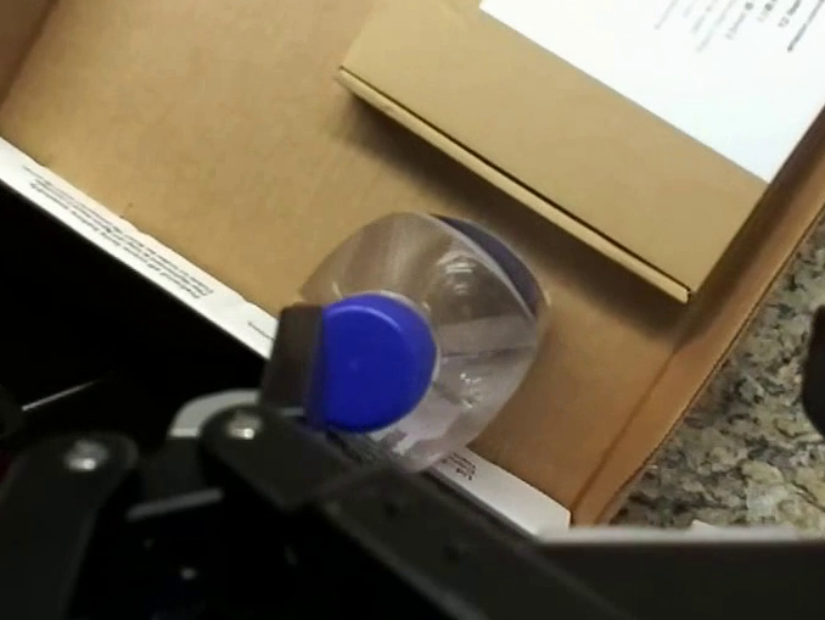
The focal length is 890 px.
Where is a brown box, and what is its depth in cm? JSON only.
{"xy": [138, 91], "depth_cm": 39.8}
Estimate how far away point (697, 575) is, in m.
0.091
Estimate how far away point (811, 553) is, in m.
0.094
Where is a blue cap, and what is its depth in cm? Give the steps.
Pixel: (376, 335)
Endpoints: (378, 294), (378, 429)
Span in pixels = 429 − 294 = 135 px
True span ≈ 2.9 cm
Depth = focal length × true span ÷ span in pixels = 890 × 2.9 ÷ 135 = 19.1 cm
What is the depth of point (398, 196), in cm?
37.5
